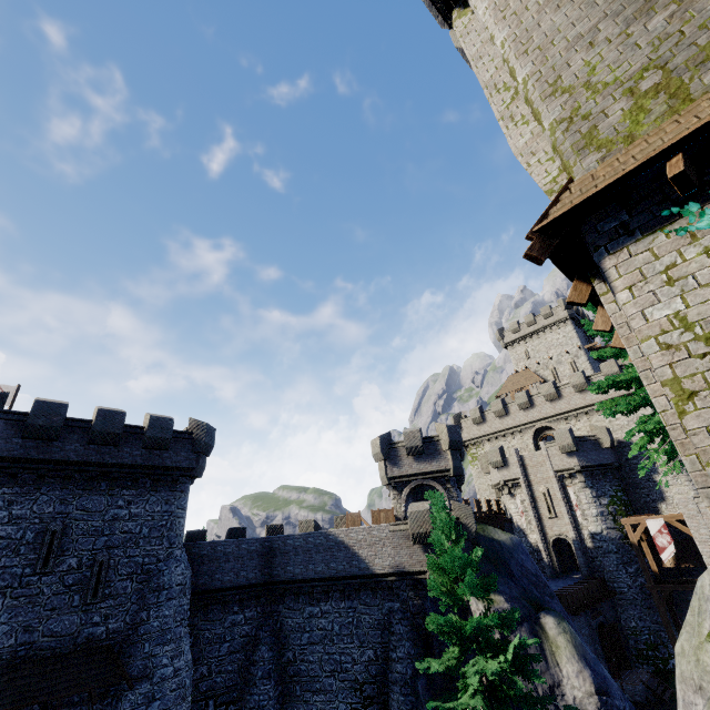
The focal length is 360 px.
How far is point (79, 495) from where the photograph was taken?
57.8 feet

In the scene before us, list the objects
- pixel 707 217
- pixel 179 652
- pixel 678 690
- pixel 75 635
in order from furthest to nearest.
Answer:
pixel 179 652 → pixel 75 635 → pixel 678 690 → pixel 707 217

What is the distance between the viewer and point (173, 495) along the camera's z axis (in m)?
20.4

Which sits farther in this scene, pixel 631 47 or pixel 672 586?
pixel 672 586

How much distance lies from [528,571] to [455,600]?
955 centimetres

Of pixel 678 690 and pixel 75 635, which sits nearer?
pixel 678 690

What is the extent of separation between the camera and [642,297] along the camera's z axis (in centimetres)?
449

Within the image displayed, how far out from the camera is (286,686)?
20266 mm

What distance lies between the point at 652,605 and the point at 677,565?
3694mm

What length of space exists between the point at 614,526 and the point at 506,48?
3546cm

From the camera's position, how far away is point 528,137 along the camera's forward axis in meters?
7.75

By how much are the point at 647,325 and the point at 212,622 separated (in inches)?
1016

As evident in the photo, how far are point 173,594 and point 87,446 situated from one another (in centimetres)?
879

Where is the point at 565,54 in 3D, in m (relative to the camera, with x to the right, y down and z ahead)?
(3.74, -5.33, 6.31)

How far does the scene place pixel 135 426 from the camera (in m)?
20.1

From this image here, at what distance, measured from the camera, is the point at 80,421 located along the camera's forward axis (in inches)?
728

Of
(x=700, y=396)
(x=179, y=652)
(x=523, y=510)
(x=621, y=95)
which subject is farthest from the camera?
(x=523, y=510)

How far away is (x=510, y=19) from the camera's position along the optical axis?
756cm

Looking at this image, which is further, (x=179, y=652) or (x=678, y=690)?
(x=179, y=652)

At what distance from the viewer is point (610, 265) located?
4867 millimetres

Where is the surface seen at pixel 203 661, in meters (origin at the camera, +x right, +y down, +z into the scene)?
(-8.45, 17.12, 19.81)

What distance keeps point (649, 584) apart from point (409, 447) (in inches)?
766

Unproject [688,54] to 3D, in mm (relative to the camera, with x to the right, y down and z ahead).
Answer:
(4538, -4085, 4832)
